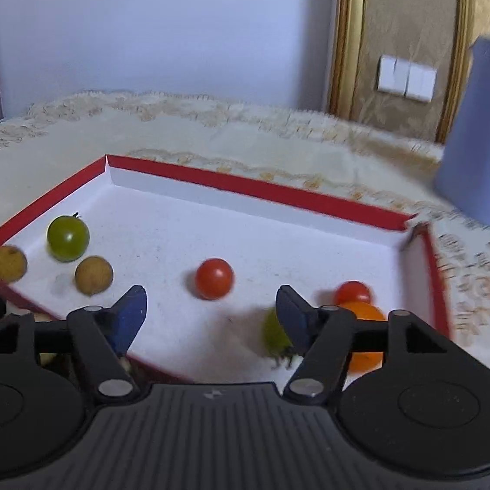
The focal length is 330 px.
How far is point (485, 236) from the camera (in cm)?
28.3
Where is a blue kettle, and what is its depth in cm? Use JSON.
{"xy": [489, 172], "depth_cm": 28.0}
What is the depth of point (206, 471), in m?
0.037
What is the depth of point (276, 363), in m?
0.175
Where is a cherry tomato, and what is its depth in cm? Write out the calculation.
Position in the image: (214, 274)
Edges: (214, 258), (214, 299)
Size in the image = 299 - 258 = 41 px
Actual size ~ 2.7 cm
Depth = focal length * actual size / size in the image = 330 * 2.7 / 41 = 21.7 cm
